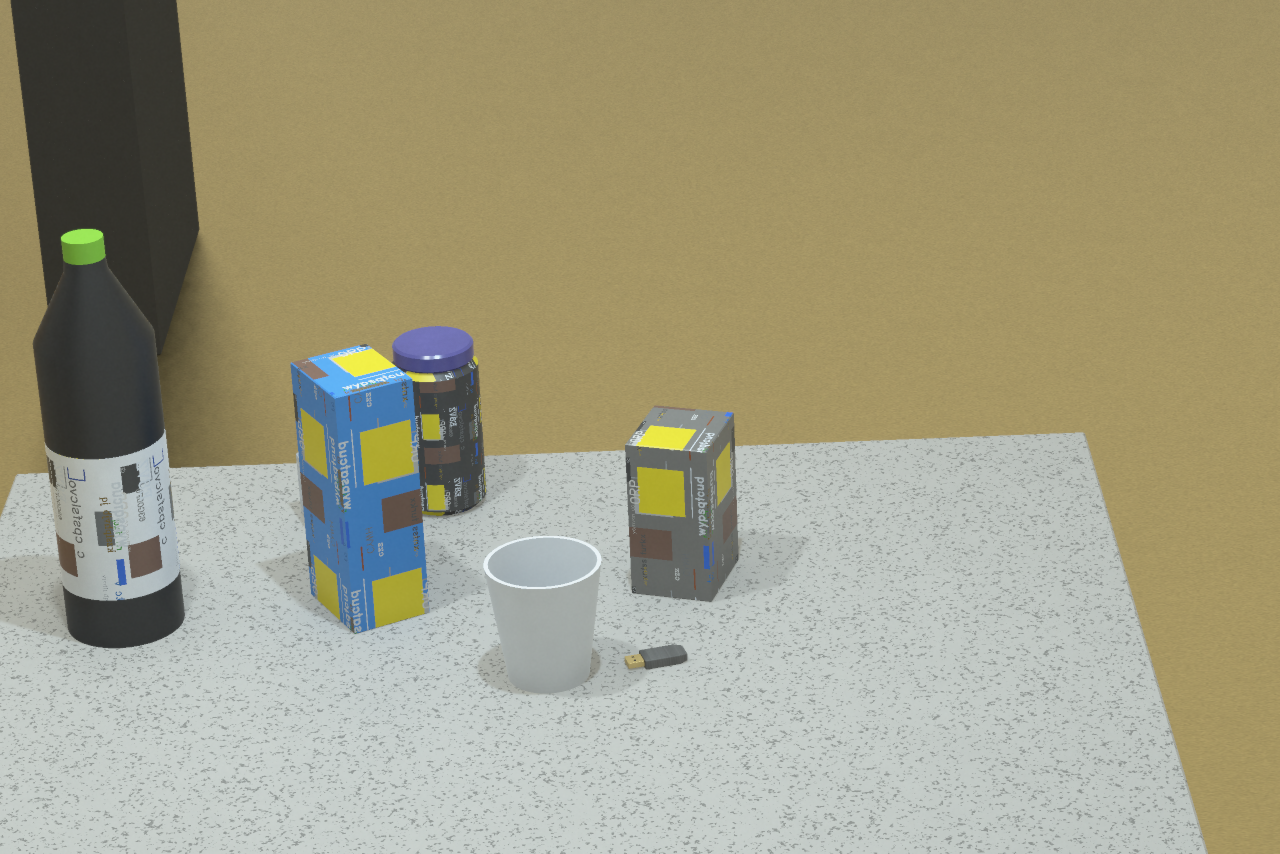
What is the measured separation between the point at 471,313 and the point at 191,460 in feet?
1.924

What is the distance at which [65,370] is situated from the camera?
2477 mm

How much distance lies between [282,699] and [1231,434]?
227.7 centimetres

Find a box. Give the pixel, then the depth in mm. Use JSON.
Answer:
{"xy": [360, 487], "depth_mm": 2529}

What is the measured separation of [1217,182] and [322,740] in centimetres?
318.3

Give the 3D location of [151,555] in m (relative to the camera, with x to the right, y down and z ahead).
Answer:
(-0.360, 0.095, 2.548)

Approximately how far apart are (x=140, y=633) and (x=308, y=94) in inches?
134.90

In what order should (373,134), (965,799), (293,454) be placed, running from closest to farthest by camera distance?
(965,799), (293,454), (373,134)

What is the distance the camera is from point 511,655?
2.472 metres

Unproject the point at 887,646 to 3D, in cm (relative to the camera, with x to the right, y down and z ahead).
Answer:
(18.1, 16.0, 252.1)

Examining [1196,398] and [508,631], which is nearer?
[508,631]

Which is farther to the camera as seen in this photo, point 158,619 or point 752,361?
point 752,361

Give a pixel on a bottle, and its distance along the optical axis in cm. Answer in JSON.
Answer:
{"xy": [107, 456], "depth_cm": 250.3}

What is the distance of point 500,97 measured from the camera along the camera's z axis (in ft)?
19.206

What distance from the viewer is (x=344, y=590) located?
256.8 cm

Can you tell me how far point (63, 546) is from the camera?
255.2 centimetres

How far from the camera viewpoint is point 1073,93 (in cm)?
575.3

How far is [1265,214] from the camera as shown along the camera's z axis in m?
5.217

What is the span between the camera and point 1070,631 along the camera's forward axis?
253.0cm
